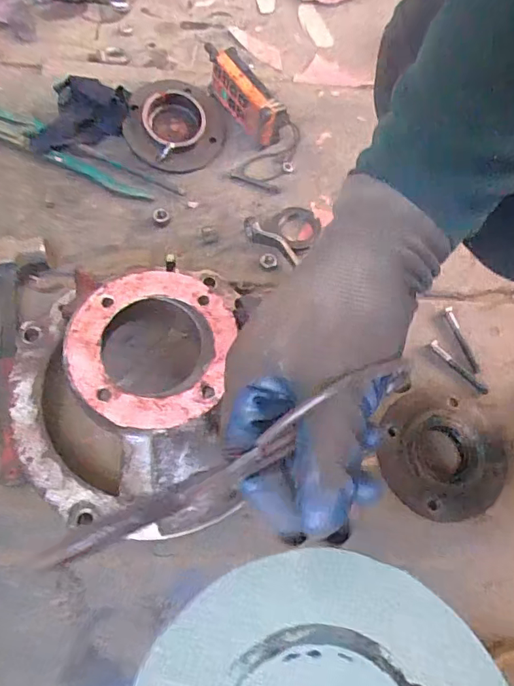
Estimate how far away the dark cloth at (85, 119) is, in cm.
77.1
